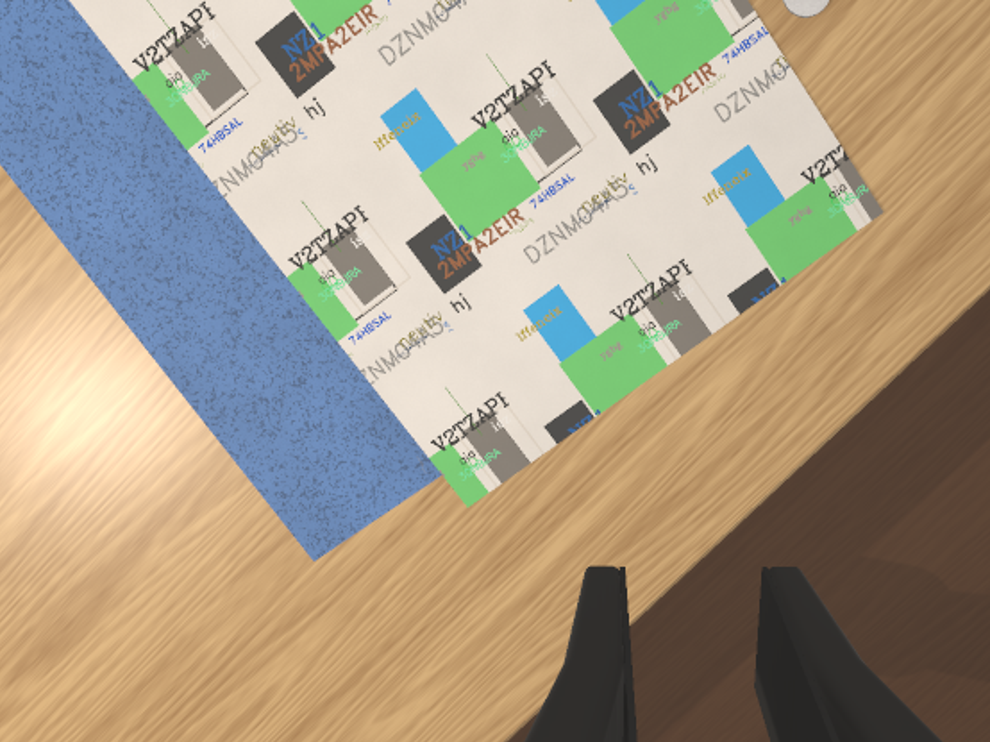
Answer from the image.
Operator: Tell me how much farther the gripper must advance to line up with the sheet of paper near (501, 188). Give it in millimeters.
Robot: 268
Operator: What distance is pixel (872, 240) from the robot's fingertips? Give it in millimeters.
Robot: 285
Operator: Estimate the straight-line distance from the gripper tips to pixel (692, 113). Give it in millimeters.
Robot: 281
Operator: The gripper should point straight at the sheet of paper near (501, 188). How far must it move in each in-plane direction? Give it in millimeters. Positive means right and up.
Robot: -50, 46
